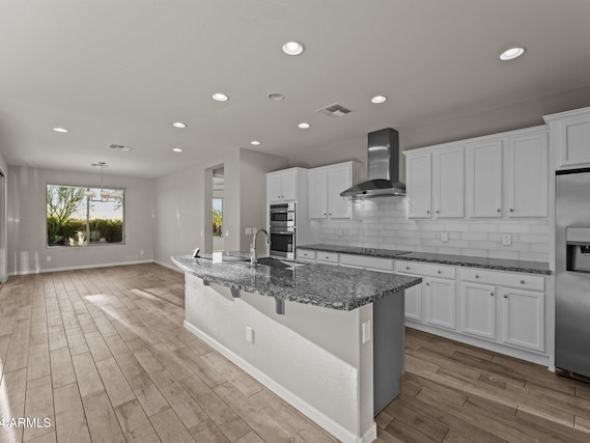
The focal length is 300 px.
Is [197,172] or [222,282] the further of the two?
[197,172]

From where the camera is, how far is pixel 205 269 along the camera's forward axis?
264cm

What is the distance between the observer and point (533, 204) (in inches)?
115

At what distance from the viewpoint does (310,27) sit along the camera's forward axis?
204 centimetres

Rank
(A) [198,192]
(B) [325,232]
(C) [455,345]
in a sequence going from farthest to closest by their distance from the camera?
(A) [198,192]
(B) [325,232]
(C) [455,345]

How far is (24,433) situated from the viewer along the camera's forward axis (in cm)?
198

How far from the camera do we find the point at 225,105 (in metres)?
3.46

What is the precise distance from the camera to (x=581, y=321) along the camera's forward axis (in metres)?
2.38

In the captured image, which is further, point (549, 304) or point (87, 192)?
point (87, 192)

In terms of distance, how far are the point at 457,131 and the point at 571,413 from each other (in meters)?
3.05

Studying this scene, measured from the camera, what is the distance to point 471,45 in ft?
7.11

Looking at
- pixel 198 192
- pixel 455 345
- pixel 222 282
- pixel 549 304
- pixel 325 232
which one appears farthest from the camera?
pixel 198 192

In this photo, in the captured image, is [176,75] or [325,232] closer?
[176,75]

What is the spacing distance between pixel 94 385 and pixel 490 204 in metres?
4.16

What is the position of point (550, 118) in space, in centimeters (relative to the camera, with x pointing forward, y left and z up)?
(257, -229, 92)

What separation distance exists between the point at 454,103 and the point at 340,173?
75.0 inches

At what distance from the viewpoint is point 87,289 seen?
5.96 meters

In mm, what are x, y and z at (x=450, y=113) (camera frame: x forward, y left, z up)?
(3558, -1905, 1316)

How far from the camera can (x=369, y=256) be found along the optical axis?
12.7 ft

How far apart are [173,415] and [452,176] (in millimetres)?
3592

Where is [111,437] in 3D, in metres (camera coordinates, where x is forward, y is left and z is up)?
(1.92, 1.14, -1.35)

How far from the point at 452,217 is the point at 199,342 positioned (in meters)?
3.25

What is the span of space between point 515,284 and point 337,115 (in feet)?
8.70
